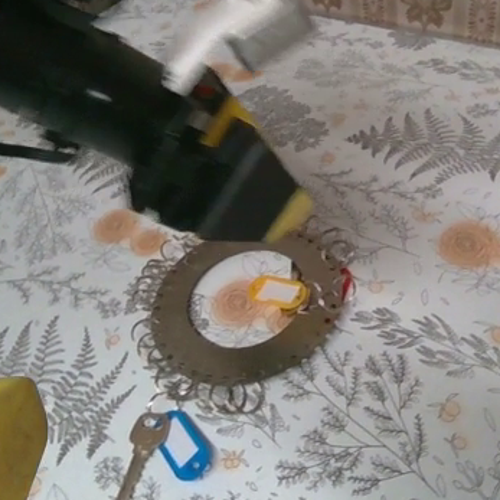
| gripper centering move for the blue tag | 7.7 cm to the left / 21.1 cm down |
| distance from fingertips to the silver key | 29.5 cm |
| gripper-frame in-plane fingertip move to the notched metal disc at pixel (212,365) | 6.8 cm to the left / 19.2 cm down |
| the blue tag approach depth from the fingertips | 16.6 cm |
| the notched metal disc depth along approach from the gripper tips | 21.7 cm |
